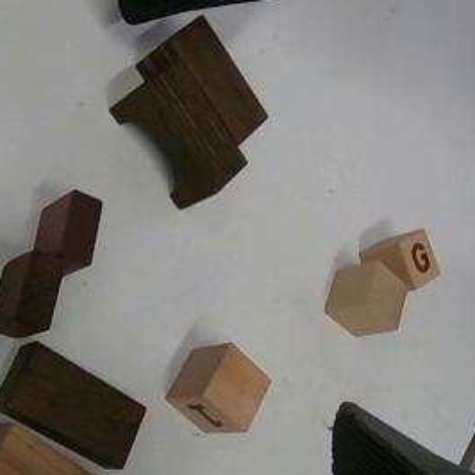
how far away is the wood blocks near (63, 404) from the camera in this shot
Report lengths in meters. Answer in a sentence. From where the picture was taken, the wood blocks near (63, 404) is about 0.280m away.
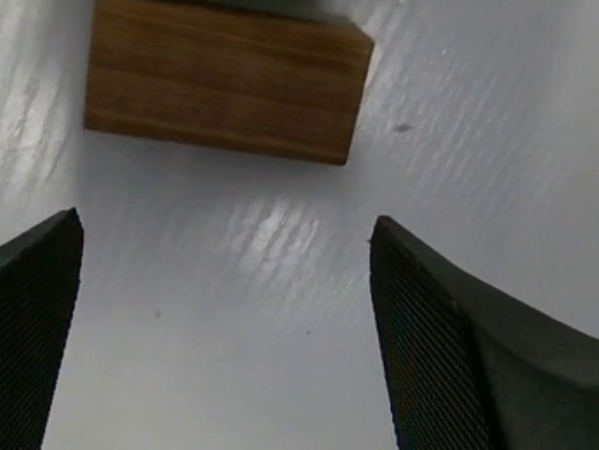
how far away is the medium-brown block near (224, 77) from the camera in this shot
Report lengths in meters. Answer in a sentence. From where the picture was taken, the medium-brown block near (224, 77) is about 0.144m away.
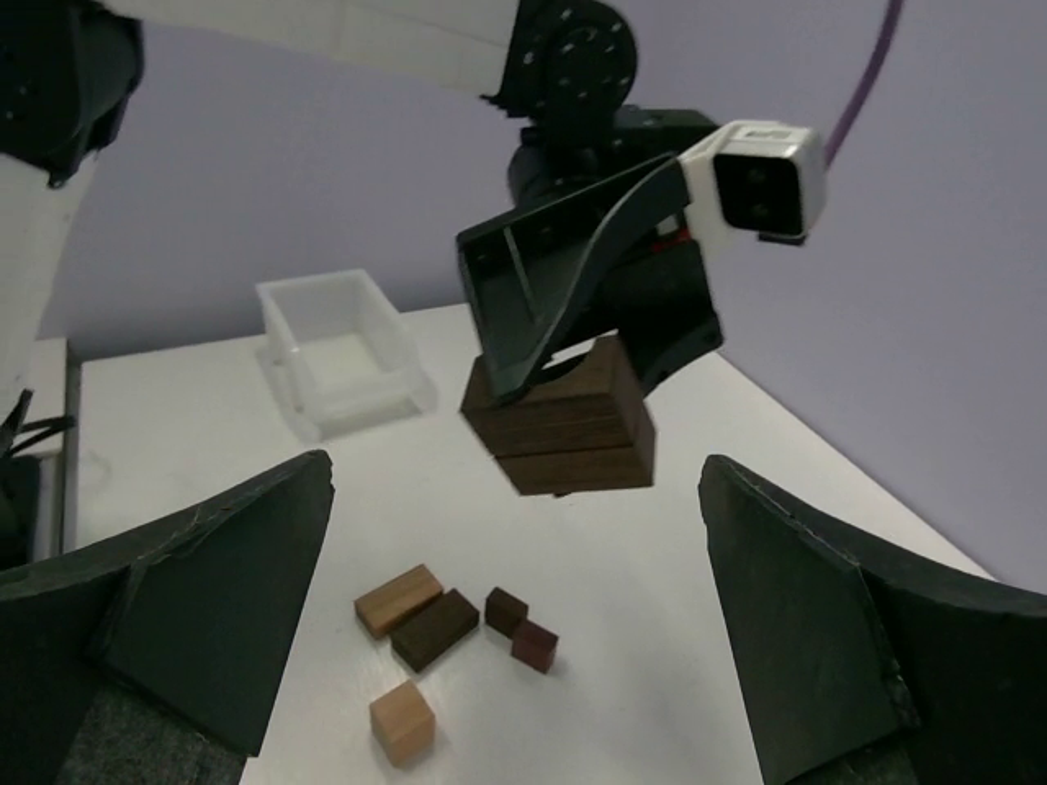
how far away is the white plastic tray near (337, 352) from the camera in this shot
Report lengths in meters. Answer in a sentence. From where the picture was taken, the white plastic tray near (337, 352) is about 0.729m away.
